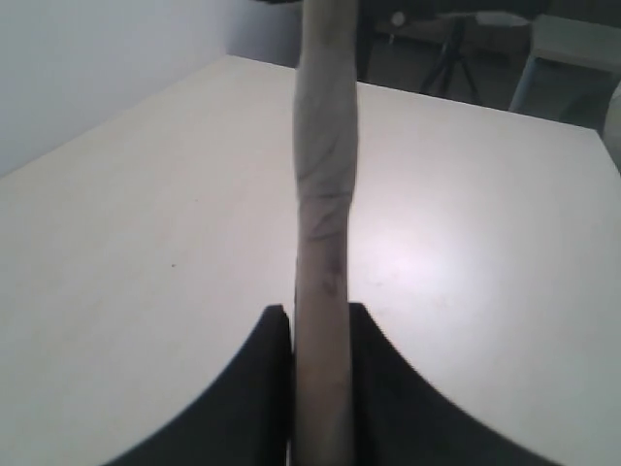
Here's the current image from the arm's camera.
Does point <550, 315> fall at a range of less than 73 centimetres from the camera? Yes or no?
Yes
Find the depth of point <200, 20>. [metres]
0.806 metres
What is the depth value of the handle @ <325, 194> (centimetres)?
9.6 centimetres
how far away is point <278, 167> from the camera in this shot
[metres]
0.599 metres
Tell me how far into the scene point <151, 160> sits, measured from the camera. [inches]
22.6 inches
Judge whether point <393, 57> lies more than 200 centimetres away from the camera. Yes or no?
Yes
